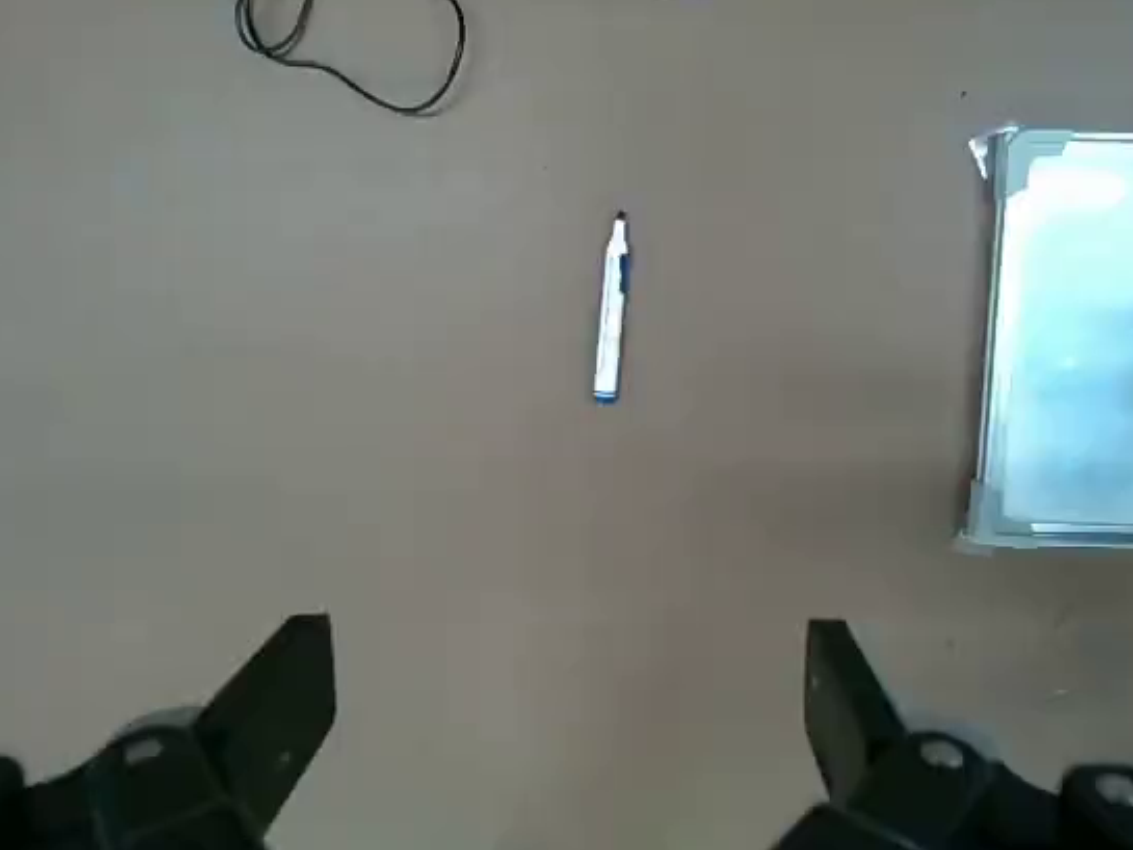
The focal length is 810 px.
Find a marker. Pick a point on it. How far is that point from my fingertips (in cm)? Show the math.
Where the fingertips would meet: pixel (574, 630), depth ≈ 15.6 cm
Marker: pixel (616, 254), depth ≈ 57.6 cm
Ahead = object depth - fingertip depth = 57.6 - 15.6 = 42.0 cm
Right of the fingertips ≈ 0.8 cm
Down from the fingertips ≈ -13.2 cm
Total distance = √(ahead² + right² + down²) = √(42.0² + 0.8² + (-13.2)²) = 44.0 cm
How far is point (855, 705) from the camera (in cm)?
10.8
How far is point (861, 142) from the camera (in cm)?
56.8
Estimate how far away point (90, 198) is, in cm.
59.0
